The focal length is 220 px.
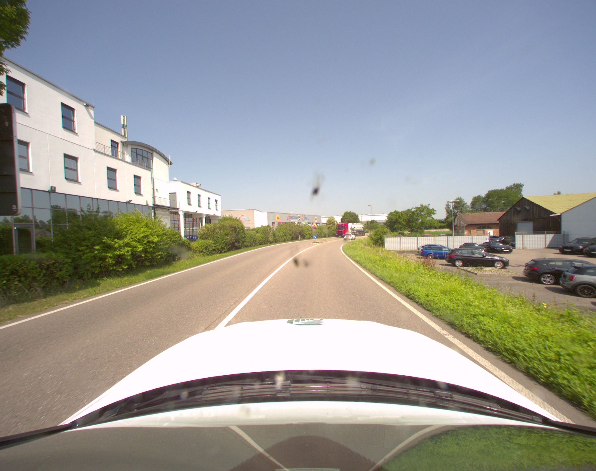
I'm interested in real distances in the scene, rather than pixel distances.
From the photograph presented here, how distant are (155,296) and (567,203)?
5340 cm

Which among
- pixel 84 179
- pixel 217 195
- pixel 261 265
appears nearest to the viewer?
pixel 261 265

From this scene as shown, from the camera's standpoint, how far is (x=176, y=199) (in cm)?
3458

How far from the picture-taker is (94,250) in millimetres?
6961

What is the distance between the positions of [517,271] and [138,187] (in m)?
37.9

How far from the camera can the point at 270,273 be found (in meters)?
8.85

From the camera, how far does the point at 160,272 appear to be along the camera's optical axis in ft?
28.5

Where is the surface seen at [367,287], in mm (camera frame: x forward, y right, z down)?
(6497, 1896, 1542)

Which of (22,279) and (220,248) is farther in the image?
(220,248)

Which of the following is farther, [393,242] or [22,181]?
[393,242]

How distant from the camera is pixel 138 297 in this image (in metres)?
5.59

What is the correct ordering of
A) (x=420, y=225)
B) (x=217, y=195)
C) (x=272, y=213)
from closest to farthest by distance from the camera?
(x=217, y=195), (x=272, y=213), (x=420, y=225)

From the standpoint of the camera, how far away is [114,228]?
7.71 m

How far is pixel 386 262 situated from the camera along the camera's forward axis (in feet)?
35.7

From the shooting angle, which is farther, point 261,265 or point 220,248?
point 220,248

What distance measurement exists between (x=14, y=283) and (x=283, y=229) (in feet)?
110

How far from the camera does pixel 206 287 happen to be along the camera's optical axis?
21.7 feet

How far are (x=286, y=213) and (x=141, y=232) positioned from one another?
180 ft

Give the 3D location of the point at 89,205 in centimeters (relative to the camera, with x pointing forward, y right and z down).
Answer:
(770, -734, -97)

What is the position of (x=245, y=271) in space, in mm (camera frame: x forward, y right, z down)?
(9144, -2340, 1526)

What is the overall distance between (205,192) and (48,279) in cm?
3964

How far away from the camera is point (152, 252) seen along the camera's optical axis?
30.4 feet

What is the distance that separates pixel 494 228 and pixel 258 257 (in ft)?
202
